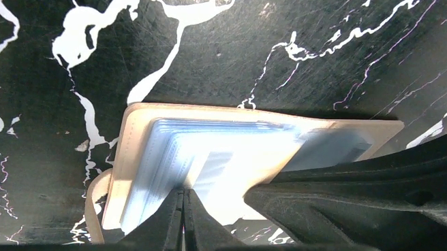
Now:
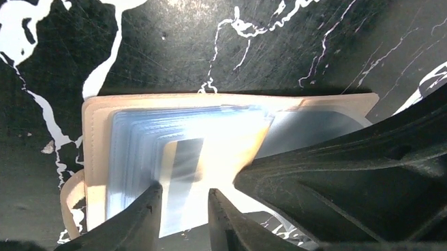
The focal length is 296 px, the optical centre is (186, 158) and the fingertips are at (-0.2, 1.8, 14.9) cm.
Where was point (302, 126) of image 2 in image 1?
[326, 147]
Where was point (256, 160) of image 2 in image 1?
[274, 178]
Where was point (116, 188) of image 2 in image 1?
[141, 188]
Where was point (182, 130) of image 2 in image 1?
[216, 142]
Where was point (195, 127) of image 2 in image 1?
[229, 141]
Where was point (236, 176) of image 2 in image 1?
[248, 191]
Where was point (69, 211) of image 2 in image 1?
[92, 205]
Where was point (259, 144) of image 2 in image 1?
[283, 164]
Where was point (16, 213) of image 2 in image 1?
[37, 203]
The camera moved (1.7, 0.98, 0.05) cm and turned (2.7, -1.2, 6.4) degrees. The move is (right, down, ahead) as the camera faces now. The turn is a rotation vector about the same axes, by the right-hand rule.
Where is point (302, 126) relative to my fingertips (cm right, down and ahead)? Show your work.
Match in image 1: (326, 147)
Lens distortion: small
Corrected for the turn = (326, 147) rotated by (-2.7, 1.2, -6.4) degrees = (332, 145)
Shift in x = 332 - 302 = 30 px
Pixels from centre = 332 - 186 = 146 px
Depth = (focal length * move right - pixels from centre * move ahead) / shift = (296 * 1.7 - 146 * 0.05) / 30 = (503.2 - 7.3) / 30 = 495.9 / 30 = 16.5 cm
Right of the camera = (x - centre x) * depth / focal length = (302 - 186) * 16.5 / 296 = 6.5 cm
Down from the camera = (y - centre y) * depth / focal length = (126 - 158) * 16.5 / 296 = -1.8 cm
Offset = (right, down, depth) - fingertips = (6.5, -1.8, 16.5) - (-0.2, 1.8, 14.9) = (6.7, -3.6, 1.6) cm
Between the fingers? no
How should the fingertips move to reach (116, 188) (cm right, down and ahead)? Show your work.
Match in image 1: (141, 188)
Lens distortion: small
Corrected for the turn = (141, 188) rotated by (-2.7, 1.2, -6.4) degrees = (151, 207)
Shift in x = 151 - 116 = 35 px
Pixels from centre = 151 - 186 = -35 px
Depth = (focal length * move right - pixels from centre * move ahead) / shift = (296 * 1.7 - (-35) * 0.05) / 35 = (503.2 - (-1.75)) / 35 = 504.95 / 35 = 14.4 cm
Right of the camera = (x - centre x) * depth / focal length = (116 - 186) * 14.4 / 296 = -3.4 cm
Down from the camera = (y - centre y) * depth / focal length = (188 - 158) * 14.4 / 296 = 1.5 cm
Offset = (right, down, depth) - fingertips = (-3.4, 1.5, 14.4) - (-0.2, 1.8, 14.9) = (-3.2, -0.3, -0.5) cm
Between the fingers? maybe
